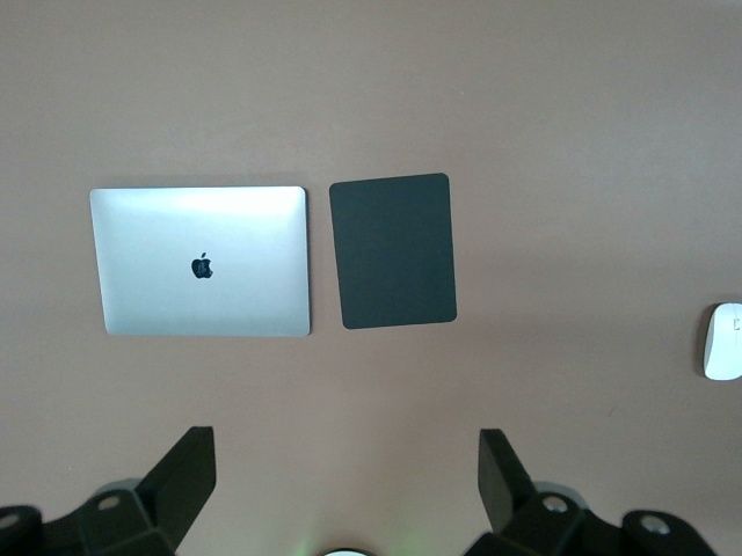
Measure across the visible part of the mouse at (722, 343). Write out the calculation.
Real size ≈ 10.9 cm
Opposite edges: (722, 304), (722, 379)
Size in pixels = 379 − 304 = 75 px
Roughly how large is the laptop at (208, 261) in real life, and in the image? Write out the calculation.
Real size ≈ 30.3 cm
Opposite edges: (97, 263), (306, 261)
Size in pixels = √((306 − 97)² + (263 − 261)²) = 209 px
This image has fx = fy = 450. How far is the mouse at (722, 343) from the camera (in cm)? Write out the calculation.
Depth = focal length × real size ÷ size in pixels = 450 × 10.9 ÷ 75 = 65.4 cm
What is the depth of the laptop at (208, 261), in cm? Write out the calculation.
Depth = focal length × real size ÷ size in pixels = 450 × 30.3 ÷ 209 = 65.2 cm
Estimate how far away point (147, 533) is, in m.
0.087
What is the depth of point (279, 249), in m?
0.625
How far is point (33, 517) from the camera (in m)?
0.098
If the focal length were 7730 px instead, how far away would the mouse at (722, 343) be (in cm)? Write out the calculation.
Depth = focal length × real size ÷ size in pixels = 7730 × 10.9 ÷ 75 = 1123.4 cm
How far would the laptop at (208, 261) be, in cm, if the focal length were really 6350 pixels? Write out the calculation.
Depth = focal length × real size ÷ size in pixels = 6350 × 30.3 ÷ 209 = 920.6 cm
